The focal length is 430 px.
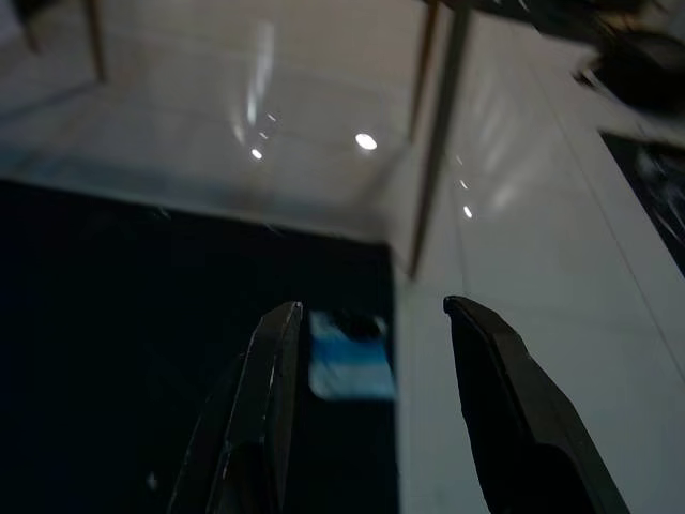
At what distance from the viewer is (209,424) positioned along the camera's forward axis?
0.232 ft

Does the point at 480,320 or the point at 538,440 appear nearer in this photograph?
the point at 538,440

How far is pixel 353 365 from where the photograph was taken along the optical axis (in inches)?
36.33

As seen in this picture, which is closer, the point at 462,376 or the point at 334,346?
the point at 462,376

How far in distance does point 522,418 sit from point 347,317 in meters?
0.935

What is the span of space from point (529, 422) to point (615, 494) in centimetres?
1.4

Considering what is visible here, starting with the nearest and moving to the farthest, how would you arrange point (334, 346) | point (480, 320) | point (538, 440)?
1. point (538, 440)
2. point (480, 320)
3. point (334, 346)

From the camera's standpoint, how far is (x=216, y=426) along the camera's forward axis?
2.75 inches

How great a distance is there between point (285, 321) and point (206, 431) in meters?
0.030

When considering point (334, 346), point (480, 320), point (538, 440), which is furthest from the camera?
point (334, 346)

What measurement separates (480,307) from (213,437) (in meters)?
0.062

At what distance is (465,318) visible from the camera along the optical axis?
0.096 meters

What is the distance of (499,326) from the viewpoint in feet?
0.296

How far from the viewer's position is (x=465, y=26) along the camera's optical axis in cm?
75.4

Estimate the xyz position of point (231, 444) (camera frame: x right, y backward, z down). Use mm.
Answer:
(-17, -66, 30)

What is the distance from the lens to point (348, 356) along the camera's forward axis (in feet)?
3.065

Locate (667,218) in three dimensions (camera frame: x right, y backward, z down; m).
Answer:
(1.105, -1.489, -0.108)

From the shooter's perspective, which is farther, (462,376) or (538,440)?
(462,376)

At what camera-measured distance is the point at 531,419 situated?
0.226ft

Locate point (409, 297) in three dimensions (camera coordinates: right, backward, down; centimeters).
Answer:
(16.4, -109.1, 11.5)

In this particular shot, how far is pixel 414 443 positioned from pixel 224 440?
2.887 ft

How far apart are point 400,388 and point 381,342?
0.348 ft

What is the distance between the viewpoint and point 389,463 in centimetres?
81.3
